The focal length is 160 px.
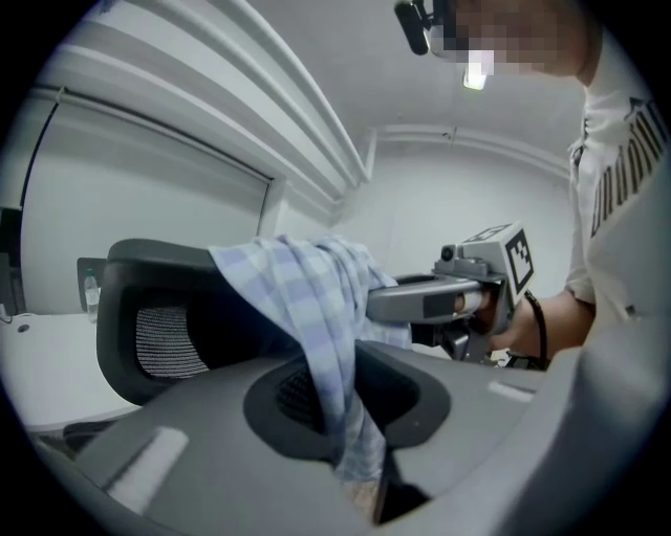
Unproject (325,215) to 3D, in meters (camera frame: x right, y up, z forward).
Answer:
(-0.165, 0.689, 2.065)

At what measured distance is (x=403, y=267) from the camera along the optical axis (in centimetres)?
184.2

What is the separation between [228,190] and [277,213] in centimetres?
44.9

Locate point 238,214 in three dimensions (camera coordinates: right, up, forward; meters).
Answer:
(-0.828, 0.436, 1.158)

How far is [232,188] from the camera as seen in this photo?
3.425 feet

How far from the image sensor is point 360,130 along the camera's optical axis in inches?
76.93

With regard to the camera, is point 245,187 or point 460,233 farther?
point 460,233

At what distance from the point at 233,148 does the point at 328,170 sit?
1076mm

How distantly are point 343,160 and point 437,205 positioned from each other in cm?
133.4

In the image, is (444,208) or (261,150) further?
(444,208)

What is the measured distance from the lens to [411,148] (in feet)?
5.929

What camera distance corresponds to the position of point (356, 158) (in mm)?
1196

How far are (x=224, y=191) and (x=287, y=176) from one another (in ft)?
1.850

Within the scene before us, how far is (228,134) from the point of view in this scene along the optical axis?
0.717 metres

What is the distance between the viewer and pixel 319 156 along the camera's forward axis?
4.773 feet

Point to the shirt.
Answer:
(314,305)

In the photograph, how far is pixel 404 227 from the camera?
1848mm

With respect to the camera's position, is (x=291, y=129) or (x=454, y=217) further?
(x=454, y=217)
